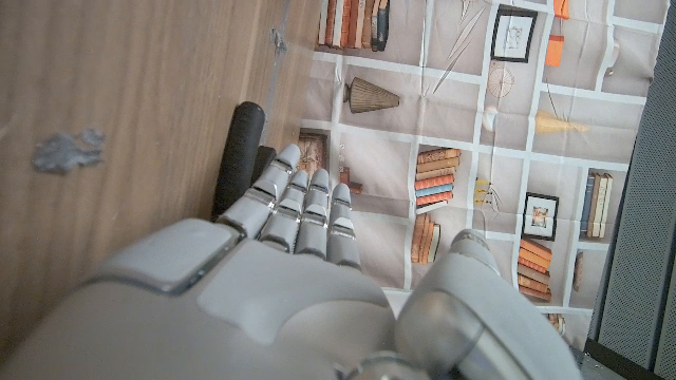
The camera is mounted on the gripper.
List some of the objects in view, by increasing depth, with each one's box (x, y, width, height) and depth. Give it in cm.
black cylindrical object: [211, 101, 54, 119], 19.0 cm
bookshelf print curtain: [302, 0, 367, 341], 58.1 cm

